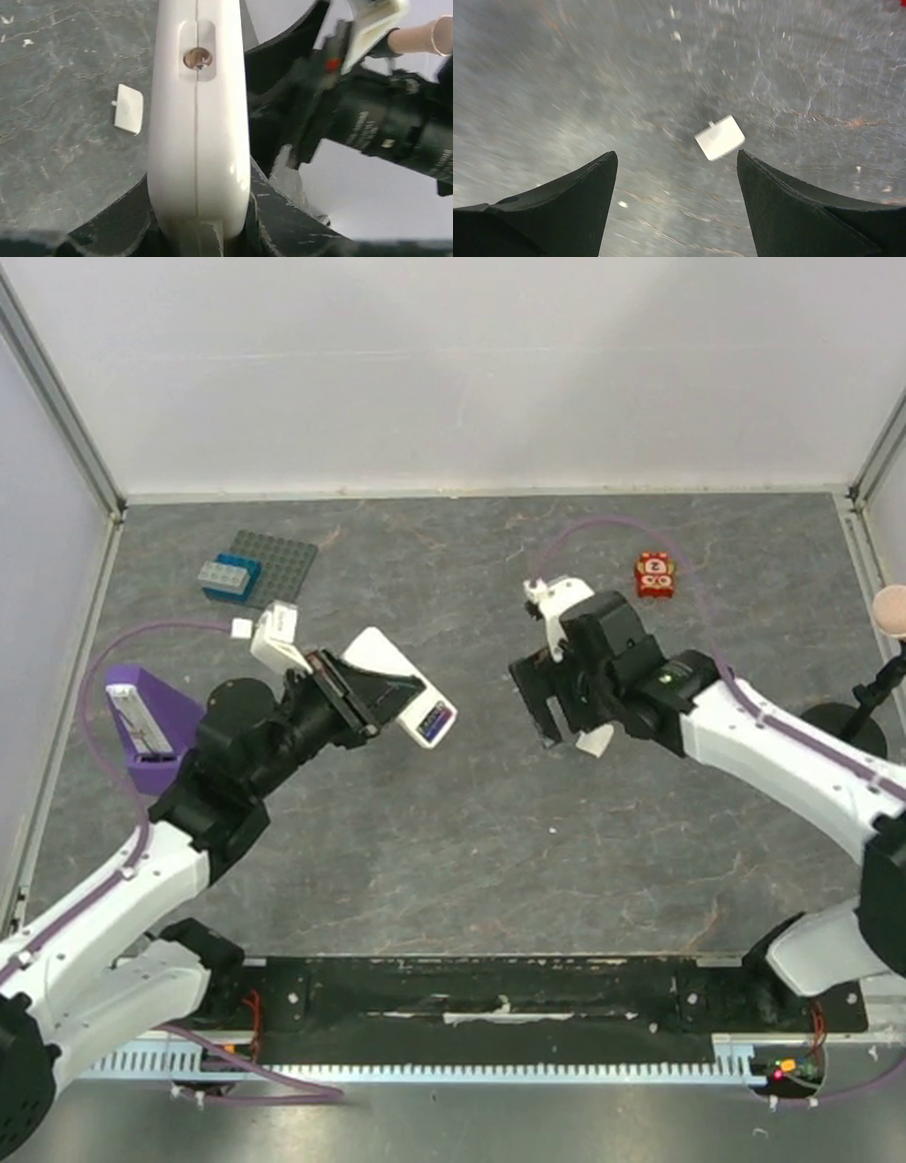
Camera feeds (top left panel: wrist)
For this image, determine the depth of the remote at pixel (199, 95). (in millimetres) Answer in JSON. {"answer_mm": 70}
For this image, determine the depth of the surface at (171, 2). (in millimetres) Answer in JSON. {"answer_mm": 78}
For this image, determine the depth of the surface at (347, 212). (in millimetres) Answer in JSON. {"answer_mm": 830}
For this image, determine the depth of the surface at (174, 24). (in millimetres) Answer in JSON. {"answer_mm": 76}
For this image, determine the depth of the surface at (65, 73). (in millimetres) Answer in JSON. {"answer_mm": 383}
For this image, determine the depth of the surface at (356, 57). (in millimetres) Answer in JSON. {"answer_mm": 250}
